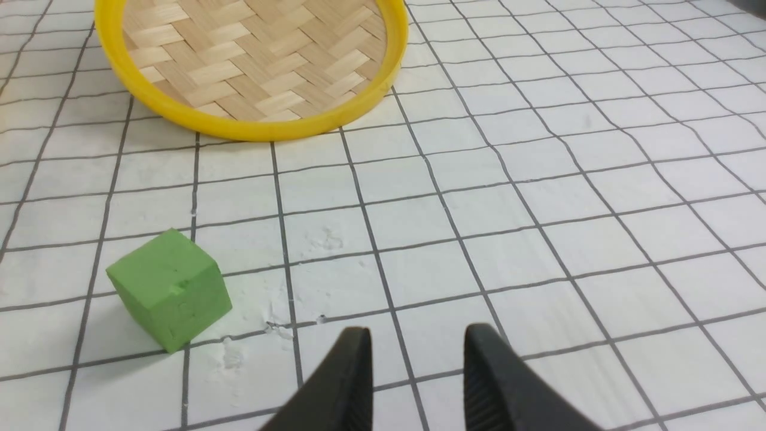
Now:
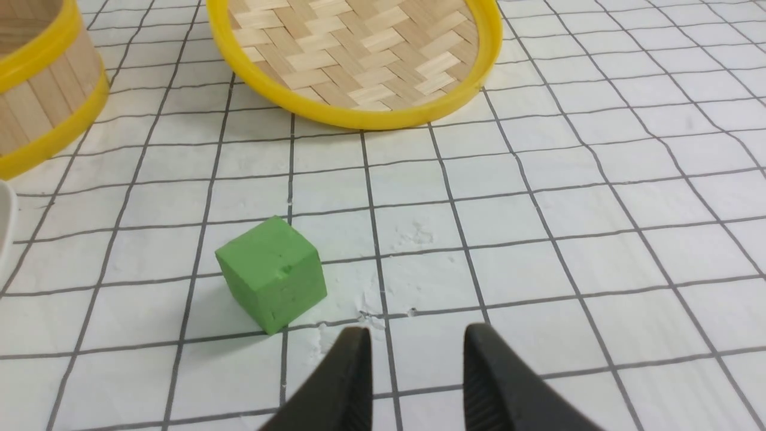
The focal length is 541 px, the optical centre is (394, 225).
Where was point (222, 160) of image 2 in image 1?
[121, 172]
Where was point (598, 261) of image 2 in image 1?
[502, 257]
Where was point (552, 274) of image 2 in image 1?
[458, 273]
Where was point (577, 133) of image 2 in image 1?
[483, 134]
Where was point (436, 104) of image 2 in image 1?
[347, 107]
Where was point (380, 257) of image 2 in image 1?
[289, 265]
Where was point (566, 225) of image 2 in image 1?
[472, 225]
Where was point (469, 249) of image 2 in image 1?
[379, 252]
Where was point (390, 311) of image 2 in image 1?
[298, 320]
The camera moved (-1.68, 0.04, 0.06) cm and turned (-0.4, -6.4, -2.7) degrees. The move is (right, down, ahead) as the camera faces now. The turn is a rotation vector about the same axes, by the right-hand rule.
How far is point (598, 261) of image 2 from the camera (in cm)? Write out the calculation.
In image 1: (502, 257)
Lens distortion: small
Corrected for the turn = (502, 257) rotated by (0.4, 6.4, 2.7) degrees = (565, 261)
Shift in x = 565 - 598 = -33 px
Pixels from centre = 565 - 394 = 171 px
Depth = (focal length * move right - pixels from centre * move ahead) / shift = (541 * (-1.68) - 171 * 0.06) / (-33) = (-908.88 - 10.26) / (-33) = -919.14 / (-33) = 27.9 cm
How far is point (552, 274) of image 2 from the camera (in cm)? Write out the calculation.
In image 1: (458, 273)
Lens distortion: small
Corrected for the turn = (458, 273) rotated by (0.4, 6.4, 2.7) degrees = (518, 275)
Shift in x = 518 - 552 = -34 px
Pixels from centre = 518 - 394 = 124 px
Depth = (focal length * move right - pixels from centre * move ahead) / shift = (541 * (-1.68) - 124 * 0.06) / (-34) = (-908.88 - 7.44) / (-34) = -916.32 / (-34) = 27.0 cm
